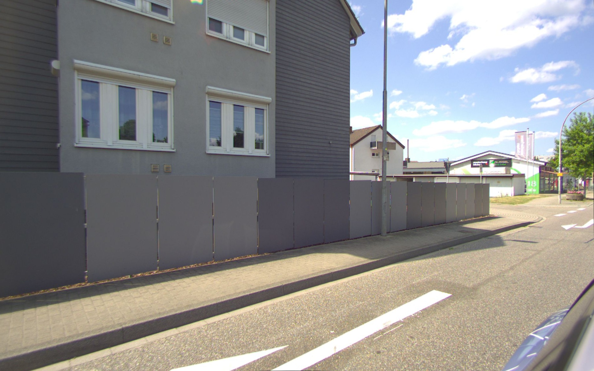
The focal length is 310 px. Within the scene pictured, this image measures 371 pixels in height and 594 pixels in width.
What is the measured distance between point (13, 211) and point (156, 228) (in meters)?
1.62

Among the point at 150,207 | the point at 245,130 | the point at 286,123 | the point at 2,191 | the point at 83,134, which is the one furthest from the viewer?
the point at 286,123

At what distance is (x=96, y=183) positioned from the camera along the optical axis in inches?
163

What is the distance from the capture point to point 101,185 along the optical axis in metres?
4.17

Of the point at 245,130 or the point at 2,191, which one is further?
the point at 245,130

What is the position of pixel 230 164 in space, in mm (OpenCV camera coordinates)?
(-1515, -408, 7492)

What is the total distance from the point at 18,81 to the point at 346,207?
7.23 meters

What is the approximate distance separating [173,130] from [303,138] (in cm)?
485

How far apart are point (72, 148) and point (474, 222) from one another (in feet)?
39.8

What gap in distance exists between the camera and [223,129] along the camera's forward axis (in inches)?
293

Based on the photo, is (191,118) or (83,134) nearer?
(83,134)

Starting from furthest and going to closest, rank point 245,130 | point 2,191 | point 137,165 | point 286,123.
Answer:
1. point 286,123
2. point 245,130
3. point 137,165
4. point 2,191

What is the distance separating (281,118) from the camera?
992 centimetres

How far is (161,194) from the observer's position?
467cm

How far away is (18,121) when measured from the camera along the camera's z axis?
597cm

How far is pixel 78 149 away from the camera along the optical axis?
5586mm

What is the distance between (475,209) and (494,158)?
41415 millimetres

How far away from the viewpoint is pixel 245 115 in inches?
308

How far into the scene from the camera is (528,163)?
144 feet

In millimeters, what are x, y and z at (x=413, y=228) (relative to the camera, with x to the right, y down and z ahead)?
(3629, 1364, 9264)

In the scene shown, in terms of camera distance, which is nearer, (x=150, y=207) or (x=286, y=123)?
(x=150, y=207)

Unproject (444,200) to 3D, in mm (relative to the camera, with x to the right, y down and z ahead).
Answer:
(5320, 620, 10769)

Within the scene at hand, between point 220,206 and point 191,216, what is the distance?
0.51 metres
